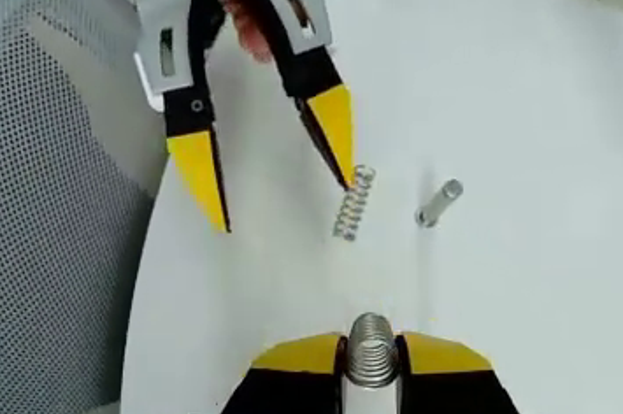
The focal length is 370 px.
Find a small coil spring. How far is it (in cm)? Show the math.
Pixel: (350, 214)
Endpoints: (342, 237), (366, 167)
Apparent span = √((366 − 342)² + (237 − 167)²) = 74 px
Real span ≈ 5.4 cm
Depth = focal length × real span / apparent span = 370 × 5.4 / 74 = 27.0 cm
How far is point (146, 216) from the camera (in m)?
0.272
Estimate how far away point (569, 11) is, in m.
0.400
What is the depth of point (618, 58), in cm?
37.7
